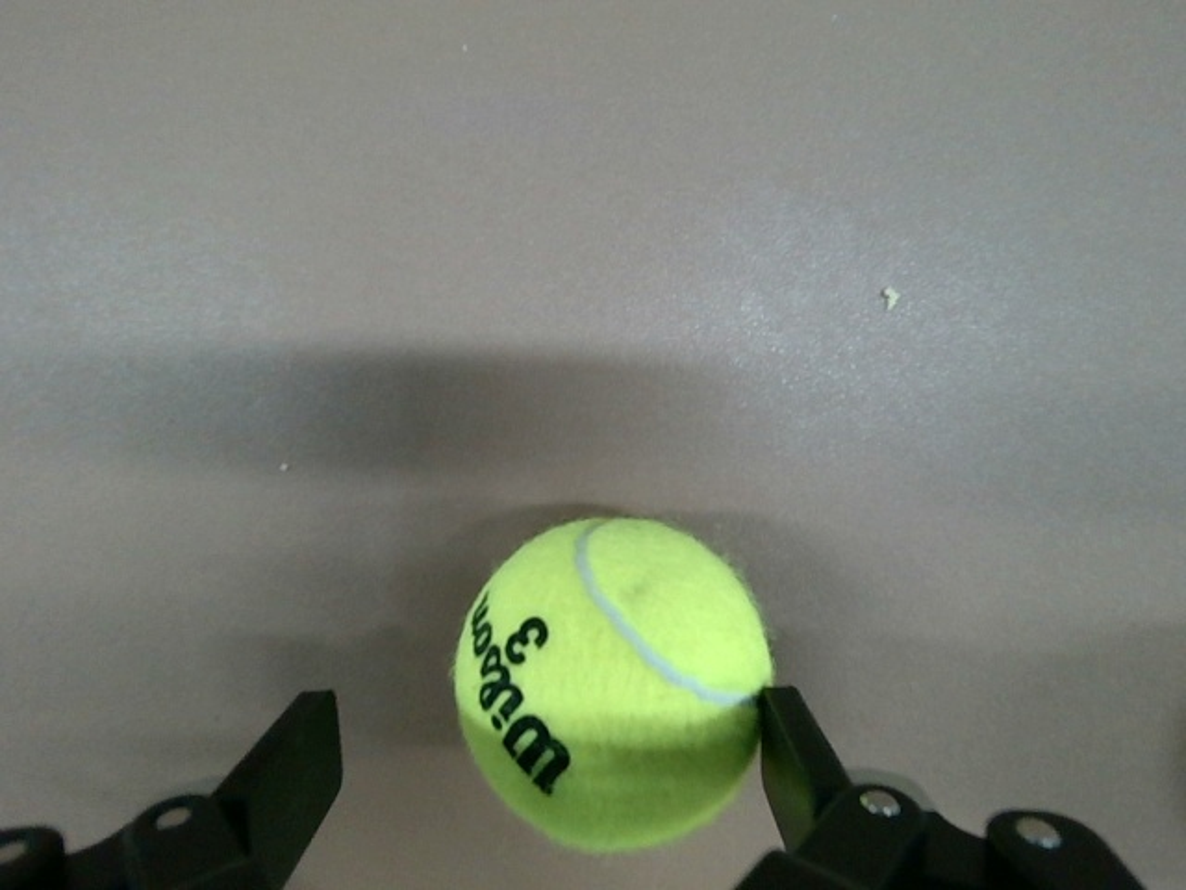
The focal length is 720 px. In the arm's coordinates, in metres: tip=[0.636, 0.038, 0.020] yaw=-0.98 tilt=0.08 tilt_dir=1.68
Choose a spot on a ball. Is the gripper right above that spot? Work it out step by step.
Ball: pixel (612, 672)
Going straight down, the gripper lands at: (550, 709)
Error right in the picture ≈ 0.016 m
Error up in the picture ≈ 0.020 m
Picture right, in the arm's axes = (cos(yaw), sin(yaw)) = (cos(-0.98), sin(-0.98)) = (0.557, -0.830)
Picture up, in the arm's axes = (-sin(yaw), cos(yaw)) = (0.830, 0.557)
Move = error right · picture right + error up · picture up = 0.016 · (0.557, -0.830) + 0.020 · (0.830, 0.557) = (0.026, -0.002) m
New position = tip + move = (0.636, 0.038) + (0.026, -0.002) = (0.662, 0.036) m
Distance to move = √(0.026² + (-0.002)²) = 0.026 m
Lined up (within 0.02 m)? 0.026 ≥ 0.02, so no
